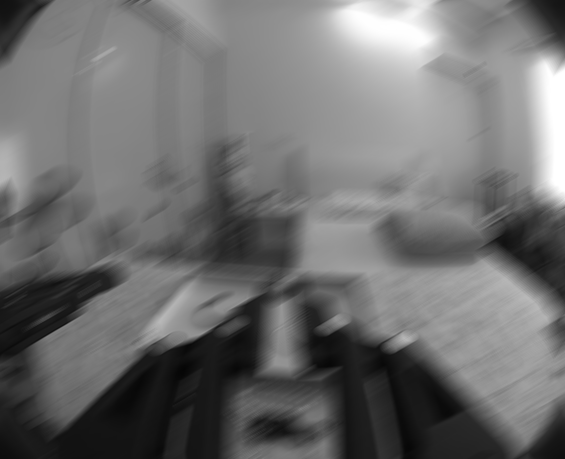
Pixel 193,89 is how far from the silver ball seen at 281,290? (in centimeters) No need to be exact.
216 centimeters

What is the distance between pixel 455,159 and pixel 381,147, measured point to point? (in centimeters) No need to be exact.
105 centimeters

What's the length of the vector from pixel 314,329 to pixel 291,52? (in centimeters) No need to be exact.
261 centimeters

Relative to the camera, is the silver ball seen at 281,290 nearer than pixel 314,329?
No

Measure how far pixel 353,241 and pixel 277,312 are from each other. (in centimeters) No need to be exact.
111 centimeters

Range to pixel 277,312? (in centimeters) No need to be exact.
35 centimeters

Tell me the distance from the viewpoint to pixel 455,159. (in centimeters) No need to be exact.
192 centimeters

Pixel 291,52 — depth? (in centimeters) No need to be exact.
180 centimeters

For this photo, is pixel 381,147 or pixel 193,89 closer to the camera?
Pixel 193,89

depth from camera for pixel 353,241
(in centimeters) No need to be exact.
136 centimeters

